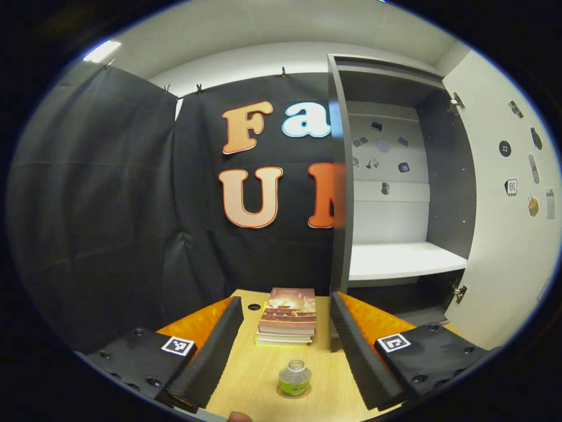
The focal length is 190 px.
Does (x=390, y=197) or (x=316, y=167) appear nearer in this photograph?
(x=390, y=197)

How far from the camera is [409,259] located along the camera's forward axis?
0.396 meters

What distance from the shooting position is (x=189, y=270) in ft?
3.025

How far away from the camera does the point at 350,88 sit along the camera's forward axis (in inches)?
18.76

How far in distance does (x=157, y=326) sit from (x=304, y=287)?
0.802 m

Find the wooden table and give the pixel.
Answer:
(256, 381)

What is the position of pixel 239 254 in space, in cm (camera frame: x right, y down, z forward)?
(-22.0, 25.5, 93.8)

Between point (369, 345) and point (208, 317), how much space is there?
0.104 metres

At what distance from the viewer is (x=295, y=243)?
842mm

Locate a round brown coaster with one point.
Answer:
(305, 394)

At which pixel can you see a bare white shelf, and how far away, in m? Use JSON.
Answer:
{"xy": [401, 259], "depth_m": 0.405}

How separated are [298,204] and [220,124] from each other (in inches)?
25.96

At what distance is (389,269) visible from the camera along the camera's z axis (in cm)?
35.8

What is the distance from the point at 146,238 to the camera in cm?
69.7

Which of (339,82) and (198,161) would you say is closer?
(339,82)

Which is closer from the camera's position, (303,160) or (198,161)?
(303,160)

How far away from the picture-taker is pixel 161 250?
77.4cm

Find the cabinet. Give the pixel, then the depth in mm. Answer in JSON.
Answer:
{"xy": [404, 176], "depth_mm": 565}

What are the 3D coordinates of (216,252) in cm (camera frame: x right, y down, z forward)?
(-36.1, 26.6, 98.5)

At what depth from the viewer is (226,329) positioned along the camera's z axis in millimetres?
96

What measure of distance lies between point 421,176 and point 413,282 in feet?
1.492
